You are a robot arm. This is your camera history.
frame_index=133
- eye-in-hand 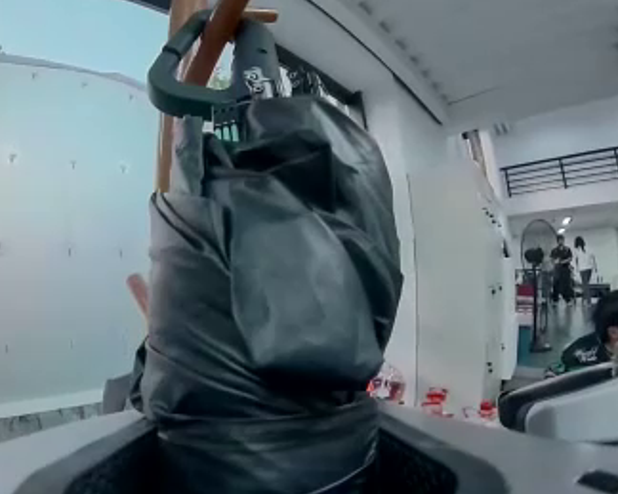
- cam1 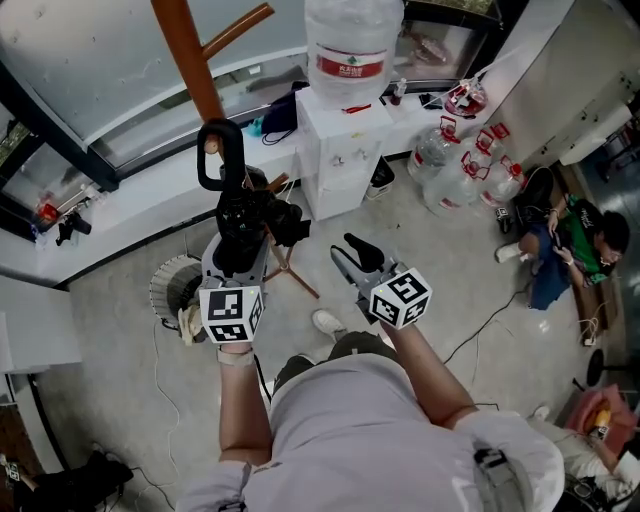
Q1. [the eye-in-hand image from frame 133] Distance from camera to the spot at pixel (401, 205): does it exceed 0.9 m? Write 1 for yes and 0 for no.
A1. 1

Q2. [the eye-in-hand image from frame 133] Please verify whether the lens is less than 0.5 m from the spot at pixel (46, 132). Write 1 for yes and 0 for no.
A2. 0

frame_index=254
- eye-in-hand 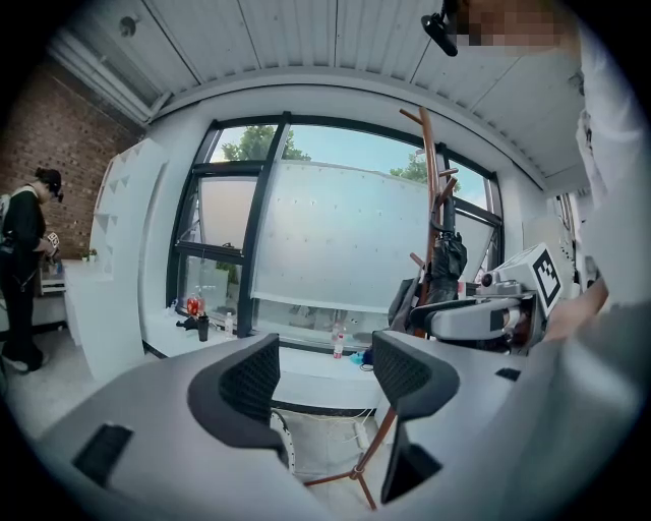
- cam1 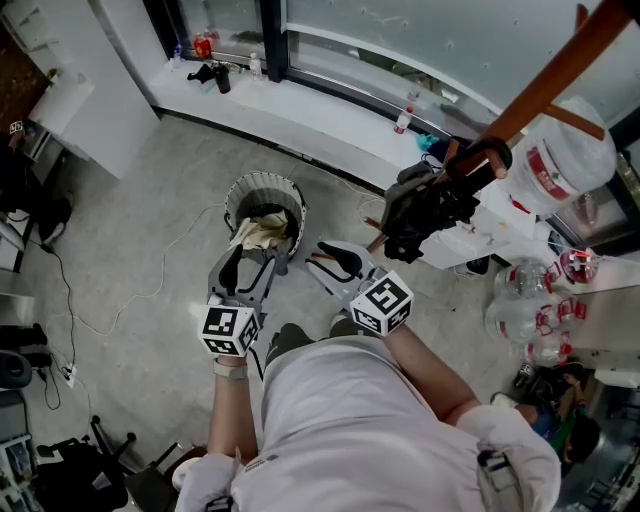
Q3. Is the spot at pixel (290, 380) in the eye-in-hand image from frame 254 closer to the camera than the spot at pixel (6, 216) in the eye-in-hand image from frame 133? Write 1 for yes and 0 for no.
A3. 0

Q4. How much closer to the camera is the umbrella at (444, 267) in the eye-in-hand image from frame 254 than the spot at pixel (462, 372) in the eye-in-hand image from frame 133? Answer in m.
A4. 1.18 m

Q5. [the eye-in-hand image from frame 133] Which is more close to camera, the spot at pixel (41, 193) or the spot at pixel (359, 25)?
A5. the spot at pixel (41, 193)

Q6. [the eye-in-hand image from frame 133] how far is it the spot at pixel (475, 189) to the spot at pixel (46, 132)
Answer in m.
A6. 1.96 m

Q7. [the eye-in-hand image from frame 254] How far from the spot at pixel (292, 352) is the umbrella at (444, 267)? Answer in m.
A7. 1.20 m

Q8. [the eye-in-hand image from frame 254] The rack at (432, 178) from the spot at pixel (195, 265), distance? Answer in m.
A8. 1.86 m

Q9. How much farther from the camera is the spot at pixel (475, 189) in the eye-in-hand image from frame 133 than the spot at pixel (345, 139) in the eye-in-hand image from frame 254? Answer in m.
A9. 0.24 m

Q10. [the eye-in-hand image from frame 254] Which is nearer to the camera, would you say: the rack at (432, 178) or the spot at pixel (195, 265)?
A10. the rack at (432, 178)

